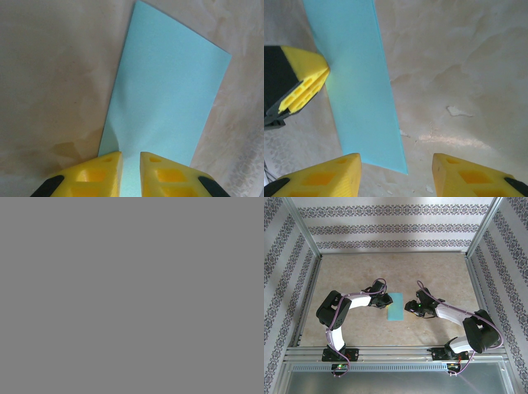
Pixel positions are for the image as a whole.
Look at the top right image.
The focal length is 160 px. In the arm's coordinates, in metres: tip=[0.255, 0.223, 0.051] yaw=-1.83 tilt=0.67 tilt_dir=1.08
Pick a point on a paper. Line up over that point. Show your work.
Paper: pixel (356, 89)
Spot straight below the gripper: (429, 132)
Gap right in the image ≈ -0.080 m
Gap up in the image ≈ 0.022 m
Image right, in the arm's axes = (cos(yaw), sin(yaw)) = (cos(-1.83), sin(-1.83)) = (-0.256, -0.967)
Image up, in the arm's axes = (-sin(yaw), cos(yaw)) = (0.967, -0.256)
Move = gap right × image right + gap up × image up = -0.080 × (-0.256, -0.967) + 0.022 × (0.967, -0.256) = (0.042, 0.072) m
Goal = tip + move = (0.255, 0.223) + (0.042, 0.072) = (0.297, 0.295) m
Length of the move = √(0.042² + 0.072²) = 0.083 m
Lined up before moving (within 0.02 m)? 0.083 ≥ 0.02, so no
